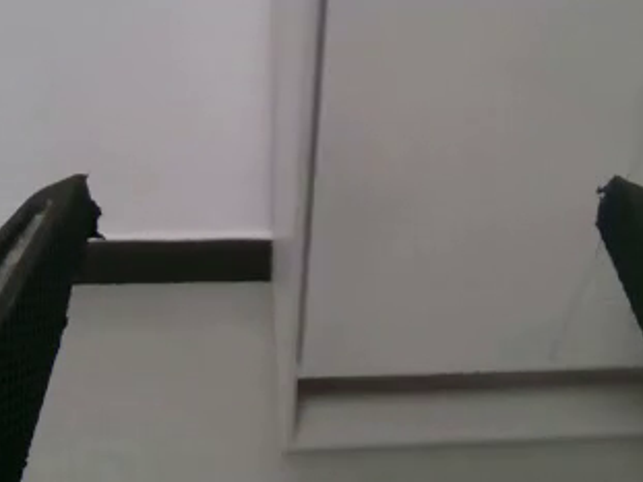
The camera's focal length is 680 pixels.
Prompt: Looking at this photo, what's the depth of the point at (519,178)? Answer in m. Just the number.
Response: 0.542

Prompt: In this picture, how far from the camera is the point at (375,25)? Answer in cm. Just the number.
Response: 43.9

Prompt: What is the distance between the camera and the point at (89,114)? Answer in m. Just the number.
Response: 0.765

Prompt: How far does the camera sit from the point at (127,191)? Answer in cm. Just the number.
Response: 83.5

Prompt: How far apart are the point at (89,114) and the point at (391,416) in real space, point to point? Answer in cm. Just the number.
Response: 49.6

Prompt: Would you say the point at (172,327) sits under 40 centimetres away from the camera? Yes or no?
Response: No

